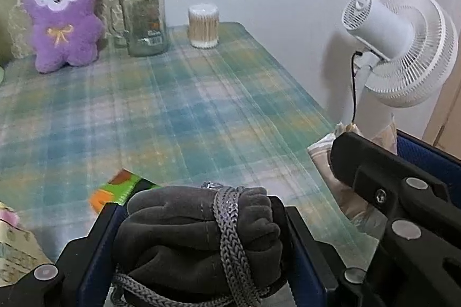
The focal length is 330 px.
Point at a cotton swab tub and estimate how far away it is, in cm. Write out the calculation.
Pixel: (204, 27)
Edge pixels: (203, 3), (203, 48)
Size in pixels = 48 - 3 = 45 px
Real size ~ 8.2 cm
Depth = focal length * real size / size in pixels = 330 * 8.2 / 45 = 60.1 cm
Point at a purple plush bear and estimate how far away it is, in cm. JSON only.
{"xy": [63, 11], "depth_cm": 49.3}
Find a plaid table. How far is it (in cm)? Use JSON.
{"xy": [142, 117], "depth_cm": 42.7}
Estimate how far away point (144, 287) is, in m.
0.087
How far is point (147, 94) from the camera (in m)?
0.468
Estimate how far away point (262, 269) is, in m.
0.088
